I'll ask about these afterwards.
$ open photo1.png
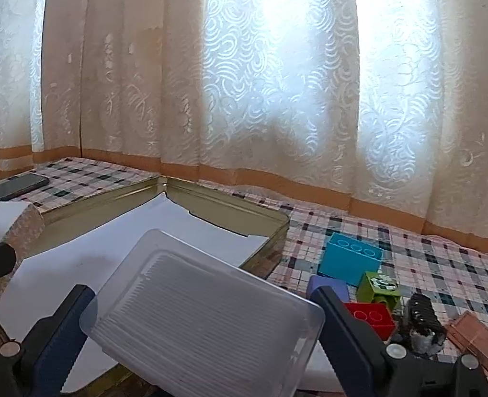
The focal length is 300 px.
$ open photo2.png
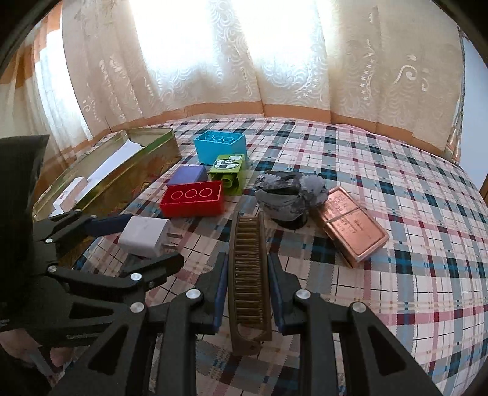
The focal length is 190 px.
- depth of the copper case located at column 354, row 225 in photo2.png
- approx. 13.8 cm
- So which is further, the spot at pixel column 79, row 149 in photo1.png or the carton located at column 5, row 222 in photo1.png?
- the spot at pixel column 79, row 149 in photo1.png
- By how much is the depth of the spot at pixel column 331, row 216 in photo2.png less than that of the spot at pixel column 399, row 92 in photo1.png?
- 24.1 cm
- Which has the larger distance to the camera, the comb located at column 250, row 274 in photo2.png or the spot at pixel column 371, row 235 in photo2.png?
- the spot at pixel column 371, row 235 in photo2.png
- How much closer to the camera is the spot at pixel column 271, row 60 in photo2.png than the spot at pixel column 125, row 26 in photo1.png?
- 20.2 cm
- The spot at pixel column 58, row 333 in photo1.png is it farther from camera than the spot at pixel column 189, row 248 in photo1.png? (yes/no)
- no
